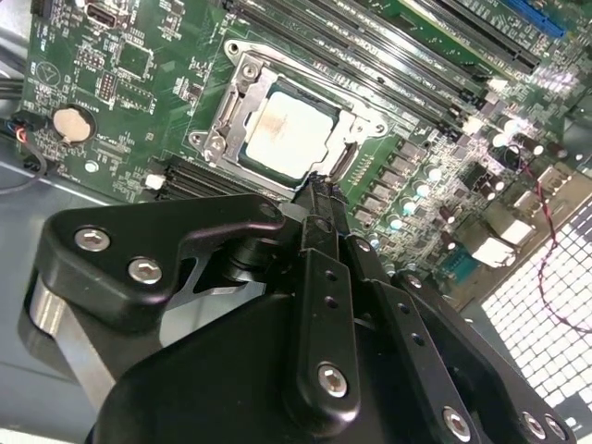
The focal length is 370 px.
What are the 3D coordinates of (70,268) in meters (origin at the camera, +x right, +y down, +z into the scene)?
(-0.040, 0.009, 0.065)

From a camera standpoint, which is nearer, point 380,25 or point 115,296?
point 115,296

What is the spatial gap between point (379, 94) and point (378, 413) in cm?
17.7

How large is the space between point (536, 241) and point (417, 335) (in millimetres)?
185

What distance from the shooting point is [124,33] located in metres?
0.188

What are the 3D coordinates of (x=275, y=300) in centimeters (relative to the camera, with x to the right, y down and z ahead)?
(-0.4, 1.8, 8.5)

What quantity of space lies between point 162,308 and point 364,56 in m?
0.175

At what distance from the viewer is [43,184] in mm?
221

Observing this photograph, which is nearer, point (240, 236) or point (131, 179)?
point (240, 236)

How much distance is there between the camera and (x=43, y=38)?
0.619 ft

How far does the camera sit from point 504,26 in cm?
19.0

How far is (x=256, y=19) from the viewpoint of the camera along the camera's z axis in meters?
0.185

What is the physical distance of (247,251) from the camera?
10.6 centimetres

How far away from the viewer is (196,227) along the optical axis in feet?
0.290

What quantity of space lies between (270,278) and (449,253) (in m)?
0.197

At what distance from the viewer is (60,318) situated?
0.070 metres

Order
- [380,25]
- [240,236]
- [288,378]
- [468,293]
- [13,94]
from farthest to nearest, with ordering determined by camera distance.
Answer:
[468,293]
[13,94]
[380,25]
[240,236]
[288,378]

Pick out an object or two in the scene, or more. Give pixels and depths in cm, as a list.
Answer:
- cpu [288,133]: 21.0 cm
